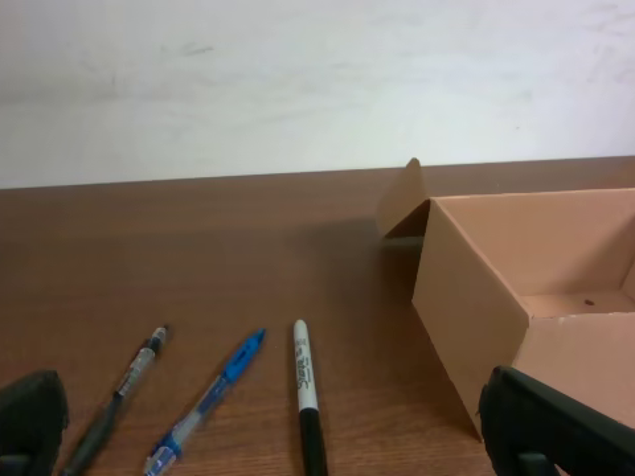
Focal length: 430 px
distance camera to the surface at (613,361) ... 24 centimetres
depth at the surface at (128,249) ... 44 centimetres
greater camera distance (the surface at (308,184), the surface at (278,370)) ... The surface at (308,184)
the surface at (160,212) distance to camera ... 51 centimetres
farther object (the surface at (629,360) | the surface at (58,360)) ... The surface at (58,360)
